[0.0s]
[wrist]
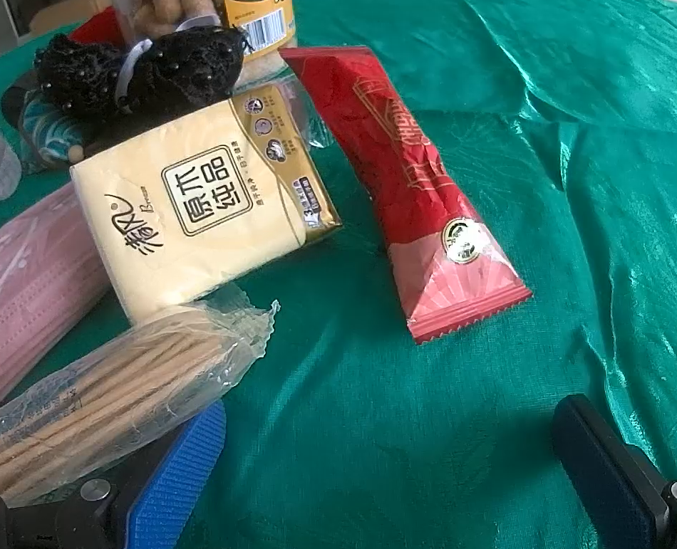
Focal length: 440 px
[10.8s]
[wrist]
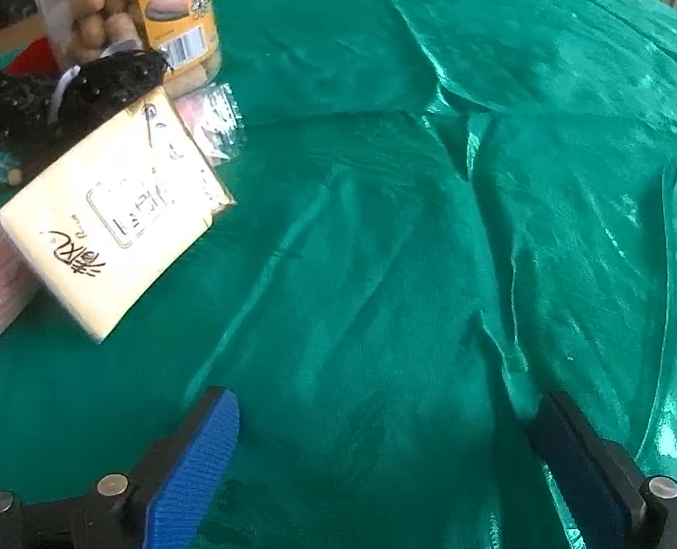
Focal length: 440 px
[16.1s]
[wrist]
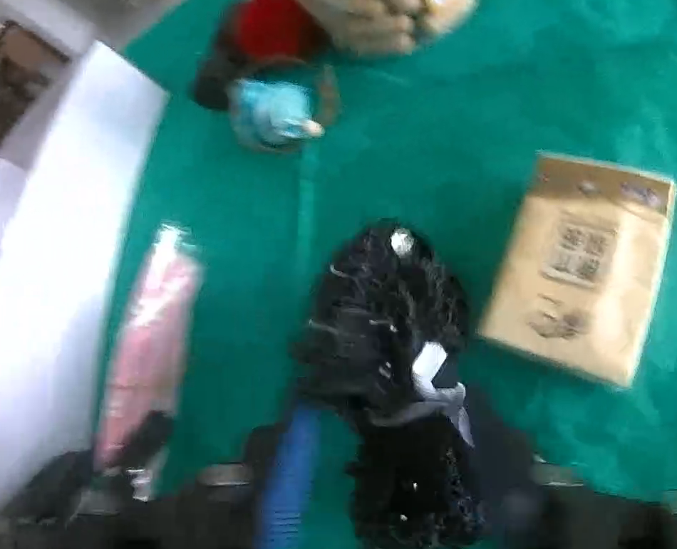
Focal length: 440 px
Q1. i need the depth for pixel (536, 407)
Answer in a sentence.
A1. It's 159 mm away.

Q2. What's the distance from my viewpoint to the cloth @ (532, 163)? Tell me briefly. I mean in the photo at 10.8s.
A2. 169 mm or so.

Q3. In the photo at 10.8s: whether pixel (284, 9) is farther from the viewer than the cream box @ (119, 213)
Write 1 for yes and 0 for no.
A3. 1

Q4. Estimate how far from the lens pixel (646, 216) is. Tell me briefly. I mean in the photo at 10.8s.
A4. Around 146 mm.

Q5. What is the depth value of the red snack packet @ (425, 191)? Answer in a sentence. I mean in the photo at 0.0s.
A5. The depth is 121 mm.

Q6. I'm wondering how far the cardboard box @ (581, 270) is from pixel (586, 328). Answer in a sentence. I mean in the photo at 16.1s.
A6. I get 22 mm.

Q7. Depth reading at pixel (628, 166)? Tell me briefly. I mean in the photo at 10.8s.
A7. Approximately 167 mm.

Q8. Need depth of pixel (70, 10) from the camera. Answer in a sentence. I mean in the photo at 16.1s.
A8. It's about 2920 mm away.

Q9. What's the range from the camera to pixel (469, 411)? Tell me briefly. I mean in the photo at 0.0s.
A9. Approximately 105 mm.

